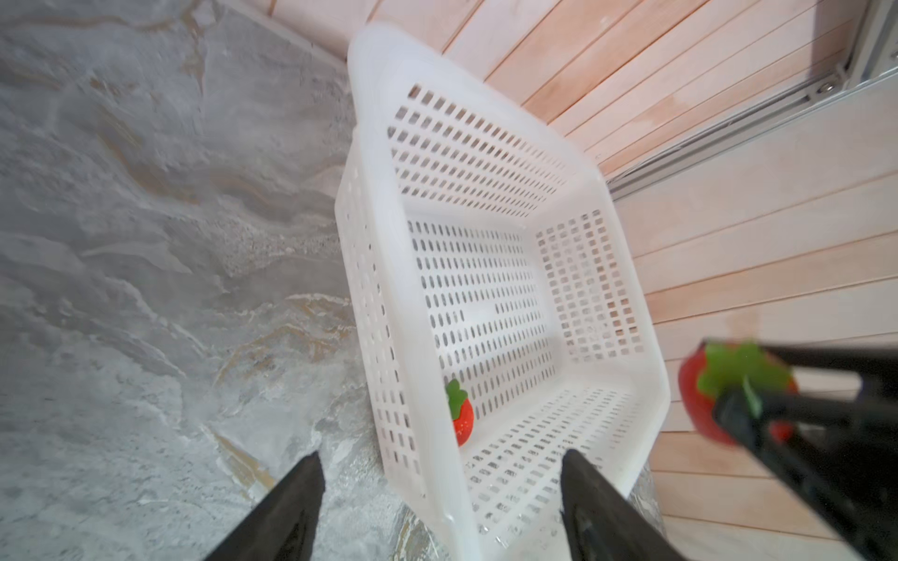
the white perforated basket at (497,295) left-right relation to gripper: right
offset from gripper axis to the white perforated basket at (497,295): right 6cm / down 7cm
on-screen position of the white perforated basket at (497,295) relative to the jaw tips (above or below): above
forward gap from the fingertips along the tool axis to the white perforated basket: 23cm
